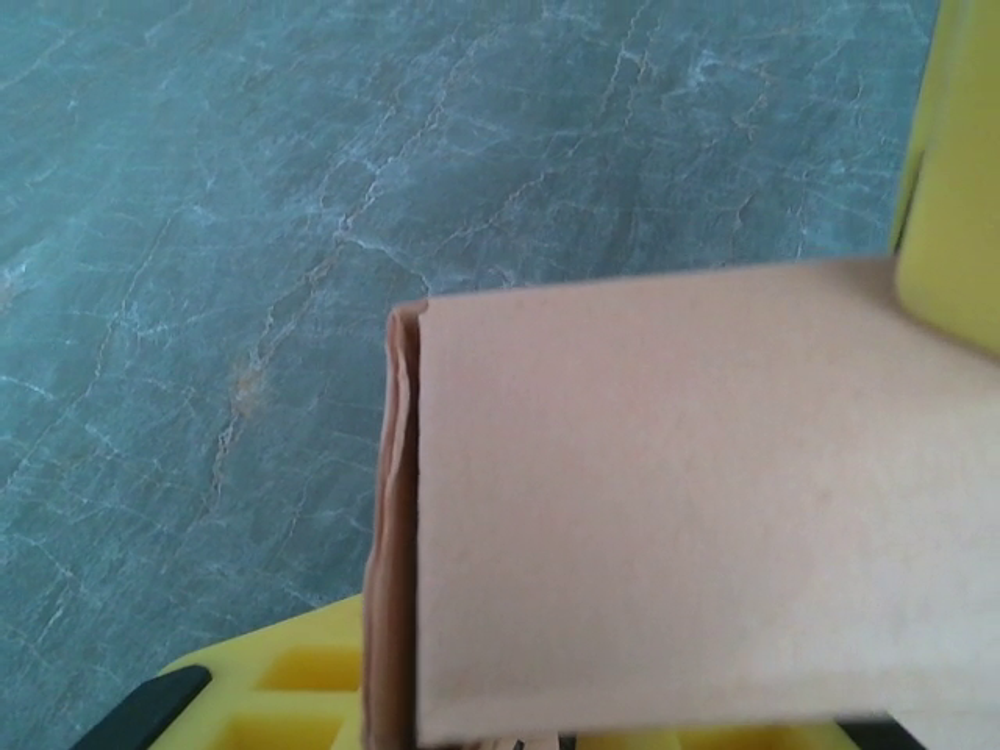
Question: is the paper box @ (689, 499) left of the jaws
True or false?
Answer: False.

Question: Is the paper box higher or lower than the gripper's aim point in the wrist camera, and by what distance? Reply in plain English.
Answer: Jog 0.042 m up.

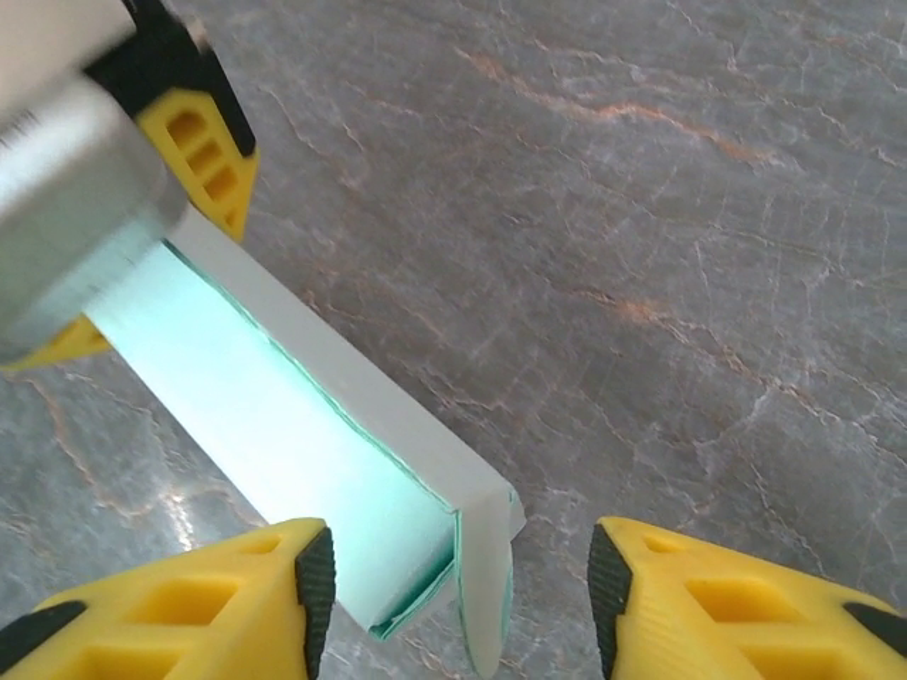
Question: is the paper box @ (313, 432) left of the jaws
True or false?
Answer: True.

